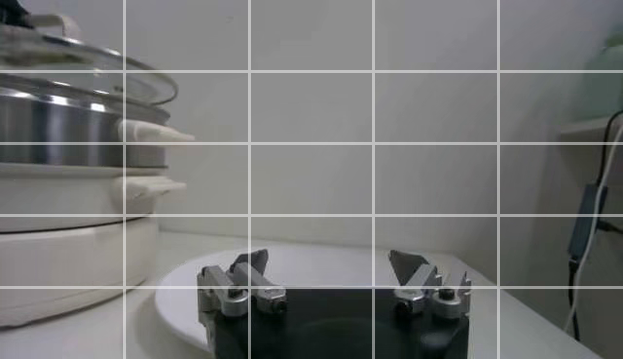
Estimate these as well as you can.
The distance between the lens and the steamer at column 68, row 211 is 30 cm.
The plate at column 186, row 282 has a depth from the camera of 36 cm.
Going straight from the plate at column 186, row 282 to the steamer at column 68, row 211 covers 14 cm.
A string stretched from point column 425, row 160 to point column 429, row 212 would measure 11 cm.
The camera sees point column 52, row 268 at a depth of 29 cm.
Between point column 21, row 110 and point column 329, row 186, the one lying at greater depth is point column 329, row 186.
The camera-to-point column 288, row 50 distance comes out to 67 cm.
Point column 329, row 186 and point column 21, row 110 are 51 cm apart.
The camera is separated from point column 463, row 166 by 70 cm.
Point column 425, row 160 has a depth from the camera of 69 cm.
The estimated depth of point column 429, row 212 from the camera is 70 cm.
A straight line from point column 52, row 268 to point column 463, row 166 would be 70 cm long.
